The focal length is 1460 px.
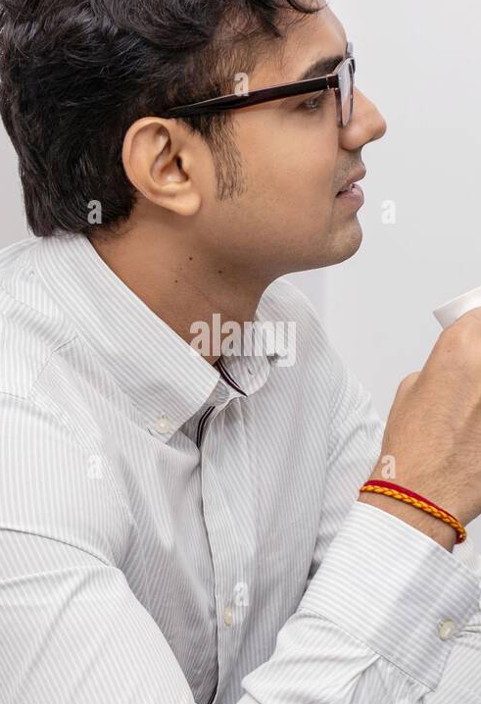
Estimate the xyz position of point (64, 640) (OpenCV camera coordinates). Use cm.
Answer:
(-11, 18, 89)

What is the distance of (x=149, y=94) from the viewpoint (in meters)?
1.14

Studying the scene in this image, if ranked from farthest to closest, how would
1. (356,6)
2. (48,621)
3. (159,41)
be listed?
1. (356,6)
2. (159,41)
3. (48,621)

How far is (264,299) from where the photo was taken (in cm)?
136

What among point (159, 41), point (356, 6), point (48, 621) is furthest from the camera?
point (356, 6)

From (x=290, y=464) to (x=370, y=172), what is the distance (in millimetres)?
1665

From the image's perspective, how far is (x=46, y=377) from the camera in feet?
3.44

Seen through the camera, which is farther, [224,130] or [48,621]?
[224,130]

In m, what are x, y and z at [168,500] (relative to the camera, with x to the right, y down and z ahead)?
(-0.05, 0.11, 1.11)

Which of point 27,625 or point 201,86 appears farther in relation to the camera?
point 201,86

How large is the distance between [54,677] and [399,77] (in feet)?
6.87

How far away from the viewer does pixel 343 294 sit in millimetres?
2935

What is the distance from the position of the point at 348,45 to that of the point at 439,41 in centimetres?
161

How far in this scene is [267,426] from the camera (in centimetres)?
124

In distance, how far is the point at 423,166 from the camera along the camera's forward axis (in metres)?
2.80

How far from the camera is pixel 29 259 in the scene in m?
1.16

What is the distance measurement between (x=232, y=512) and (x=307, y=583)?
0.18m

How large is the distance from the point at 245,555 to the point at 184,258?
24 cm

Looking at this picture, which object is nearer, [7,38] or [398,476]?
[398,476]

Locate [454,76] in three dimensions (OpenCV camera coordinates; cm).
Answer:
(40, -51, 275)

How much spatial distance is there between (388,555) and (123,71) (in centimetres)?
44

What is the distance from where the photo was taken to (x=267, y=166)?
1137 millimetres

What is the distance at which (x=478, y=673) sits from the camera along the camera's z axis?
1124 millimetres
